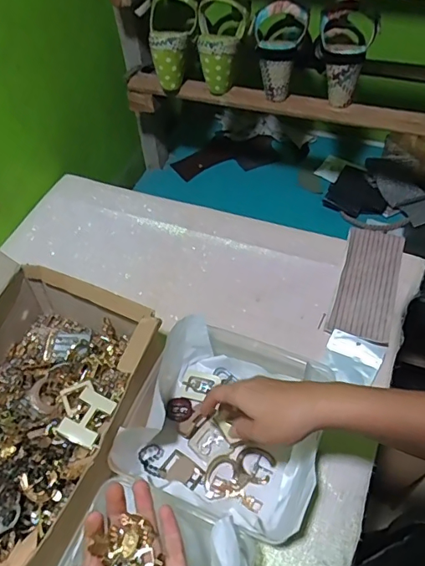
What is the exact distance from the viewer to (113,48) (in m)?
0.861

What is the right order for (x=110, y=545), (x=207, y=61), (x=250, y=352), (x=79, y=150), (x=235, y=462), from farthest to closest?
1. (x=79, y=150)
2. (x=207, y=61)
3. (x=250, y=352)
4. (x=235, y=462)
5. (x=110, y=545)

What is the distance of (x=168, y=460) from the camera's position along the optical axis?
0.544 meters

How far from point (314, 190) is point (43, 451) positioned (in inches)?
29.93

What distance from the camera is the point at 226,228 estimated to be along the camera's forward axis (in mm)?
752

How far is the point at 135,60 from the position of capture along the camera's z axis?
0.898 m

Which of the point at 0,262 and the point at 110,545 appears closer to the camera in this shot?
the point at 110,545

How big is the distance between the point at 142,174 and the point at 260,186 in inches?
10.53

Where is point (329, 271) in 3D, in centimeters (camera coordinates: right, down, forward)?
(17.1, -1.7, 70.0)

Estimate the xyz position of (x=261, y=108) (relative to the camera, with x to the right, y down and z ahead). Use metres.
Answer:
(0.082, -0.294, 0.804)

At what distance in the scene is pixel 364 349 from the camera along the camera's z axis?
613mm

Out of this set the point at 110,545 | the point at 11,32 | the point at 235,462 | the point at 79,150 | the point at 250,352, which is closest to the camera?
the point at 110,545

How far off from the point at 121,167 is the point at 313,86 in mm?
425

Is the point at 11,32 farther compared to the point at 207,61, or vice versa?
the point at 207,61

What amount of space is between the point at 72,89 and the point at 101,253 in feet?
1.015

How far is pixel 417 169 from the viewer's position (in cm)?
101.2

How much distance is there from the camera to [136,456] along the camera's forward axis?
0.532 metres

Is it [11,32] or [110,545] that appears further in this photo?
[11,32]

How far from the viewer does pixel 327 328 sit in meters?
0.645

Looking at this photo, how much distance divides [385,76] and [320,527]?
75.9 centimetres

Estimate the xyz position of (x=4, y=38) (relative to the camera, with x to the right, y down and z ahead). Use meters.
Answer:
(-0.297, -0.349, 0.682)

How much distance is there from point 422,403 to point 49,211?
2.138 ft

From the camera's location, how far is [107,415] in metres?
0.524
